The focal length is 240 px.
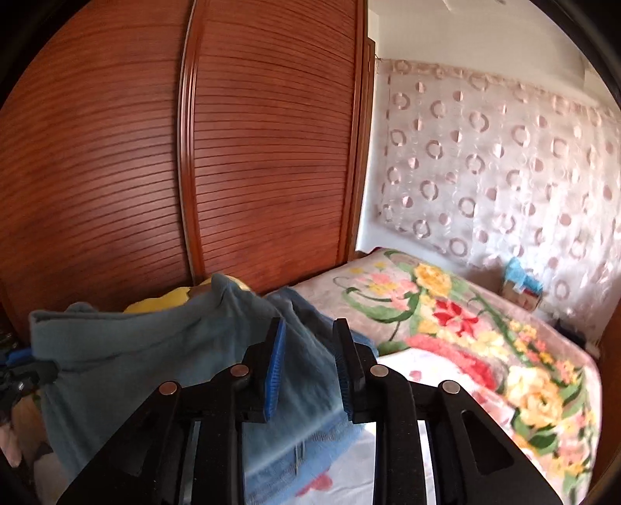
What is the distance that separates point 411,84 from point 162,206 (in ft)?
6.283

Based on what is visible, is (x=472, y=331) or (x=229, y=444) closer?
(x=229, y=444)

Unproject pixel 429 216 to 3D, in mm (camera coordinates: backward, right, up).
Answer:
(-1704, 943, 413)

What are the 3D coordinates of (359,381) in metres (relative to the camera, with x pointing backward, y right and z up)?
(-0.076, 0.018, -0.037)

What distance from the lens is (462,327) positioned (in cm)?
74.8

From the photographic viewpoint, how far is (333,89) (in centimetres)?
81.3

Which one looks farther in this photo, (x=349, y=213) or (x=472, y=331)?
(x=349, y=213)

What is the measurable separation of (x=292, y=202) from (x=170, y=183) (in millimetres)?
483

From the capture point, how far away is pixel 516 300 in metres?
1.126

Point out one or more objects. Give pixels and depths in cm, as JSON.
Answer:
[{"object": "floral bed", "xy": [485, 330], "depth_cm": 73.8}]

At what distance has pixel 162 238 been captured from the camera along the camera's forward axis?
626 millimetres

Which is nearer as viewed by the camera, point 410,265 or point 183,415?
point 183,415

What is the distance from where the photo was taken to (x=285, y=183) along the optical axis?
2.873ft

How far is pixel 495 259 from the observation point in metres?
1.399

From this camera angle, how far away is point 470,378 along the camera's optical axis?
21.73 inches

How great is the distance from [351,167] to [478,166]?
1029 mm

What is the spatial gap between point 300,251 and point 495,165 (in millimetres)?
1450

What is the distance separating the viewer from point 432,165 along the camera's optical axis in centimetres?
154.7
